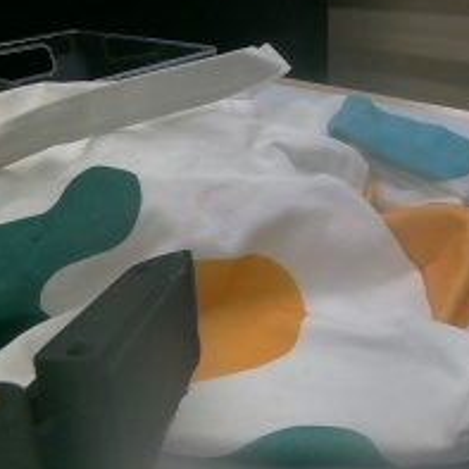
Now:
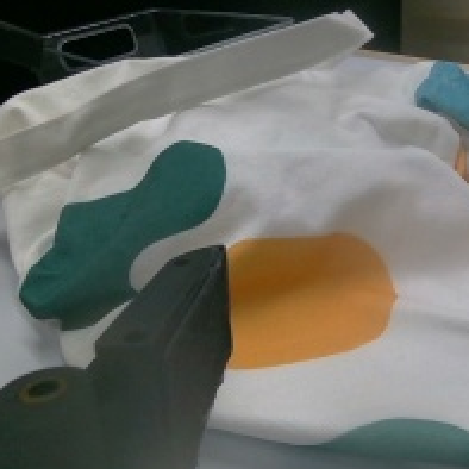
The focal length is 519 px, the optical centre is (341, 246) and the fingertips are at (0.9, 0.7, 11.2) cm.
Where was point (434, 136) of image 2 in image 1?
[344, 165]
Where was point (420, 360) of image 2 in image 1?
[322, 372]
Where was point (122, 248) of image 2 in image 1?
[33, 272]
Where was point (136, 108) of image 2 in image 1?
[51, 132]
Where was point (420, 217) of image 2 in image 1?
[329, 240]
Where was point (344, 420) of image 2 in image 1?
[250, 431]
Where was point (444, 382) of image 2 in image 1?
[342, 390]
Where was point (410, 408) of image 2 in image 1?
[313, 416]
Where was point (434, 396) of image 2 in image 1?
[332, 403]
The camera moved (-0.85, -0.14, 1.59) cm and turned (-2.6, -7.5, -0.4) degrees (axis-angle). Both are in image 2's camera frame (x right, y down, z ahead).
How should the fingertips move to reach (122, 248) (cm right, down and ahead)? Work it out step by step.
Same point in image 1: (33, 272)
Lens distortion: small
With the camera's turn undone = (33, 272) rotated by (2.6, 7.5, 0.4) degrees = (119, 246)
Shift in x = 119 - 122 = -3 px, too small to triangulate
Estimated depth ~ 22.0 cm
Right of the camera = (x - centre x) * depth / focal length = (122 - 341) * 22.0 / 519 = -9.3 cm
Down from the camera = (y - centre y) * depth / focal length = (248 - 246) * 22.0 / 519 = 0.1 cm
From the fingertips = (right, down, depth) - fingertips = (-9.3, 0.1, 22.0) - (0.9, 0.7, 11.2) = (-10.2, -0.6, 10.8) cm
Between the fingers? no
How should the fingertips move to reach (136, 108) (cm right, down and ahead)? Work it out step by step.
Same point in image 1: (51, 132)
Lens distortion: small
With the camera's turn undone = (51, 132) rotated by (2.6, 7.5, 0.4) degrees = (133, 113)
Shift in y = 113 - 108 = 5 px, too small to triangulate
Estimated depth ~ 27.9 cm
Right of the camera = (x - centre x) * depth / focal length = (136 - 341) * 27.9 / 519 = -11.0 cm
Down from the camera = (y - centre y) * depth / focal length = (108 - 246) * 27.9 / 519 = -7.4 cm
From the fingertips = (right, down, depth) - fingertips = (-11.0, -7.4, 27.9) - (0.9, 0.7, 11.2) = (-11.9, -8.1, 16.7) cm
Between the fingers? no
